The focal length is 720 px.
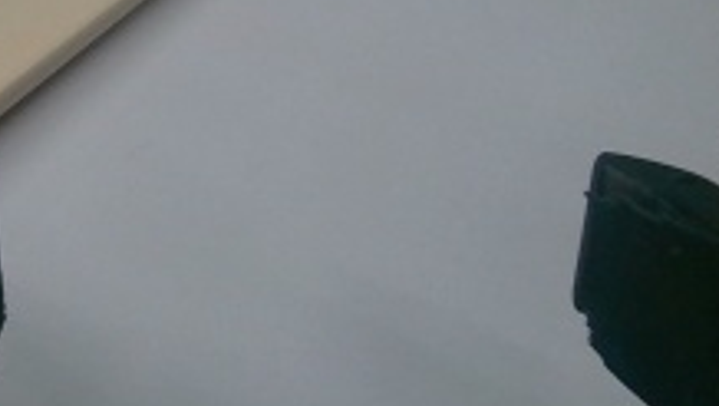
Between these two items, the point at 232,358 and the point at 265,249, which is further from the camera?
the point at 265,249

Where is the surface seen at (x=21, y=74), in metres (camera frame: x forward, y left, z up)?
(0.172, 0.087, 0.033)

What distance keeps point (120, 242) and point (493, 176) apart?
0.364ft

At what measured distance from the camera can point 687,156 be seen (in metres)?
0.25

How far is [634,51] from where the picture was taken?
0.968 feet

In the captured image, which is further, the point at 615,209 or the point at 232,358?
the point at 232,358

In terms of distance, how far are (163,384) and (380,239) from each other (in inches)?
2.74

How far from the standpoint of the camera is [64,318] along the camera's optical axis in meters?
0.15

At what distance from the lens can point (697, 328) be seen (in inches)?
3.34

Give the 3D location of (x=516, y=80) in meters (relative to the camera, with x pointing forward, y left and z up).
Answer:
(0.259, -0.053, 0.043)

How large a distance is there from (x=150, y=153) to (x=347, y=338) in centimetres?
7.1

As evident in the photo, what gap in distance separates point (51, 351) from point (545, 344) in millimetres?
113

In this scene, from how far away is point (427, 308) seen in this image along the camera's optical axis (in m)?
0.18

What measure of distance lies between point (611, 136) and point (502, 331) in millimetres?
99

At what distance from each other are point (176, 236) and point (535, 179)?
4.32 inches

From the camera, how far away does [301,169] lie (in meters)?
0.20

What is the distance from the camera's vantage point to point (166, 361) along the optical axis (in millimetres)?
148

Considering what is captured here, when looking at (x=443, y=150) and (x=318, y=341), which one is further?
(x=443, y=150)

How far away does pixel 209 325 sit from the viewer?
0.516 feet

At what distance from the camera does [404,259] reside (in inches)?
7.38

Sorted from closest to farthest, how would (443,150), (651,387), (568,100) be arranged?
1. (651,387)
2. (443,150)
3. (568,100)

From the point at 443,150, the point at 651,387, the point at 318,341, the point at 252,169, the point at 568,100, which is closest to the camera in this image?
the point at 651,387

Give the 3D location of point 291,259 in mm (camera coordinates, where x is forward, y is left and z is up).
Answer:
(177, 17, -14)
